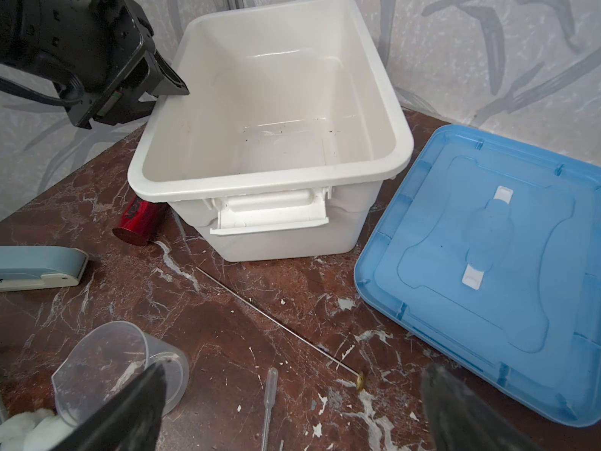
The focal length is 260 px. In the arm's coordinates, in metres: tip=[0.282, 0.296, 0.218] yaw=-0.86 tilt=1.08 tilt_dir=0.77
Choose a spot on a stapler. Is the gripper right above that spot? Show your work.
Stapler: at (13, 267)
Where the gripper would land: (311, 402)
Offset right in the image ≈ -0.374 m
Offset up in the image ≈ 0.142 m
Image right, in the arm's axes = (cos(yaw), sin(yaw)) = (cos(-0.86), sin(-0.86)) = (0.652, -0.758)
Image up, in the arm's axes = (-sin(yaw), cos(yaw)) = (0.758, 0.652)
Move = offset right × image right + offset up × image up = -0.374 × (0.652, -0.758) + 0.142 × (0.758, 0.652) = (-0.136, 0.376) m
New position = tip + move = (0.282, 0.296) + (-0.136, 0.376) = (0.146, 0.672) m
Length of the move = √((-0.136)² + 0.376²) = 0.400 m
Lined up (within 0.02 m)? 0.400 ≥ 0.02, so no
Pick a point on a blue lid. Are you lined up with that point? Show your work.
Blue lid: at (490, 264)
Where the gripper would land: (311, 402)
Offset right in the image ≈ 0.230 m
Offset up in the image ≈ 0.131 m
Image right, in the arm's axes = (cos(yaw), sin(yaw)) = (cos(-0.86), sin(-0.86)) = (0.652, -0.758)
Image up, in the arm's axes = (-sin(yaw), cos(yaw)) = (0.758, 0.652)
Move = offset right × image right + offset up × image up = 0.230 × (0.652, -0.758) + 0.131 × (0.758, 0.652) = (0.249, -0.089) m
New position = tip + move = (0.282, 0.296) + (0.249, -0.089) = (0.531, 0.207) m
Length of the move = √(0.249² + (-0.089)²) = 0.264 m
Lined up (within 0.02 m)? 0.264 ≥ 0.02, so no
